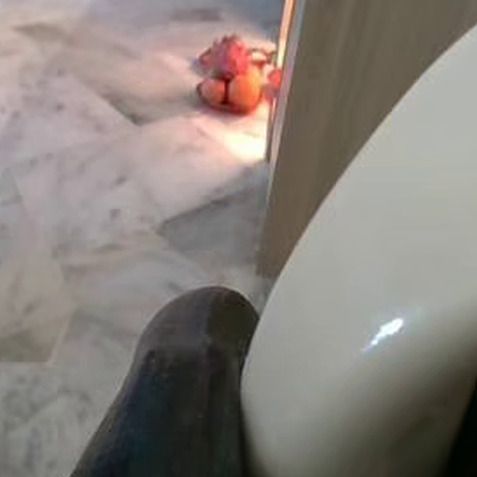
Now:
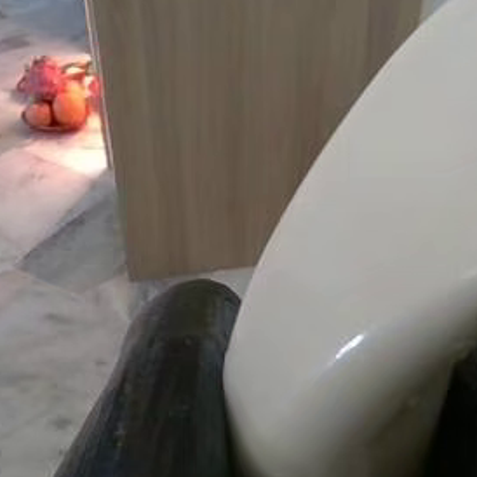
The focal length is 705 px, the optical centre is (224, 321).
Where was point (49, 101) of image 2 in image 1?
[227, 80]
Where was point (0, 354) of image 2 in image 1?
[117, 307]
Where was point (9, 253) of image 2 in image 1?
[150, 214]
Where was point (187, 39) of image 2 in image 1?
[386, 55]
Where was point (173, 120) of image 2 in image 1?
[346, 131]
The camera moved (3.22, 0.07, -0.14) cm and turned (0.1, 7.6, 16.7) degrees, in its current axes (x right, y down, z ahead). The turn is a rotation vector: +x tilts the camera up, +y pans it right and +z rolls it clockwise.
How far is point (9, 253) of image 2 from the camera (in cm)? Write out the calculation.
Match in image 1: (150, 214)
Lens distortion: small
Without the rotation = (150, 214) rotated by (-0.1, -7.6, -16.7) degrees = (26, 253)
Shift in x = 26 - 9 = 17 px
Pixels from centre = 26 - 224 = -198 px
Depth = (focal length * move right - pixels from centre * move ahead) / shift = (705 * 3.22 - (-198) * (-0.14)) / 17 = (2270.1 - 27.72) / 17 = 2242.38 / 17 = 131.9 cm
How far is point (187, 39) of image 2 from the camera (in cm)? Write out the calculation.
Match in image 1: (386, 55)
Lens distortion: small
Without the rotation = (386, 55) rotated by (-0.1, -7.6, -16.7) degrees = (210, 39)
Shift in x = 210 - 187 = 23 px
Pixels from centre = 210 - 224 = -14 px
Depth = (focal length * move right - pixels from centre * move ahead) / shift = (705 * 3.22 - (-14) * (-0.14)) / 23 = (2270.1 - 1.96) / 23 = 2268.14 / 23 = 98.6 cm
